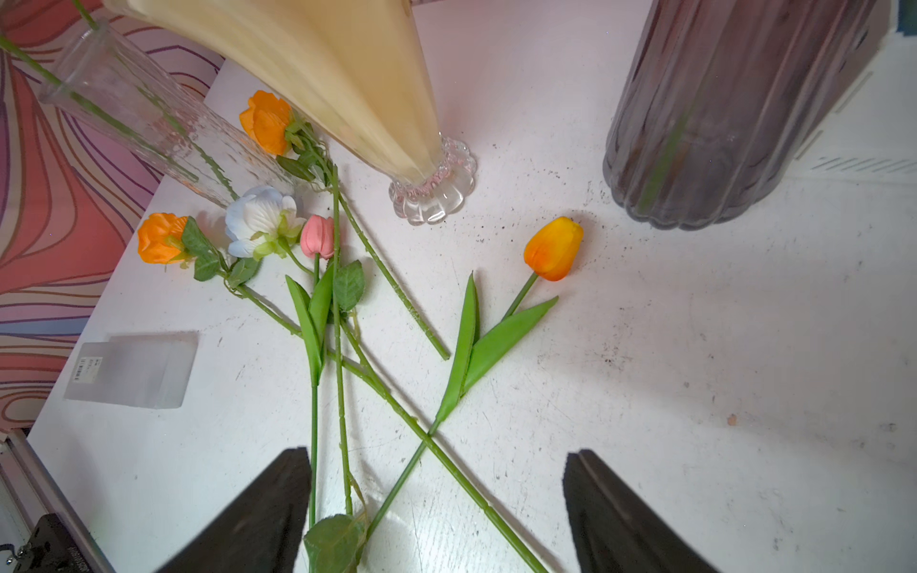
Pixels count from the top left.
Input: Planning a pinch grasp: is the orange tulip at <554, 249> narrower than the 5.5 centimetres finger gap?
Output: yes
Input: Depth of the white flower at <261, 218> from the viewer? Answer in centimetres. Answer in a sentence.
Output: The distance between the lens and the white flower at <261, 218> is 33.5 centimetres.
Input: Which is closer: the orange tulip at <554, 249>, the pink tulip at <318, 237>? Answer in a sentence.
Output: Between the orange tulip at <554, 249> and the pink tulip at <318, 237>, the one more in the foreground is the orange tulip.
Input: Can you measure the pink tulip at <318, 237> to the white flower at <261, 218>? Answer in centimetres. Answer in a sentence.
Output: A string stretched from the pink tulip at <318, 237> to the white flower at <261, 218> would measure 6.5 centimetres.
